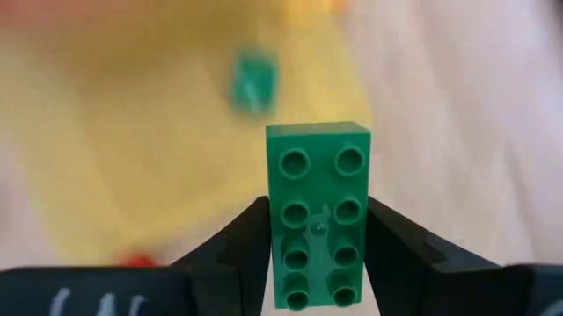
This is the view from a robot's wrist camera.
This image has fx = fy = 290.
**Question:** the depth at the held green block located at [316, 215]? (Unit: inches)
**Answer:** About 3 in

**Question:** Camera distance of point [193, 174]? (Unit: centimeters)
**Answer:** About 22 cm

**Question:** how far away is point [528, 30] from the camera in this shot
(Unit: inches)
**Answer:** About 11 in

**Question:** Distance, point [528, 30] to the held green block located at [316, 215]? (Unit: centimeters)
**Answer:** About 35 cm

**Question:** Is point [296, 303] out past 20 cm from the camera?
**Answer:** Nope

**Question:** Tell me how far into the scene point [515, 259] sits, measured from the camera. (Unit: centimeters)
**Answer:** About 27 cm

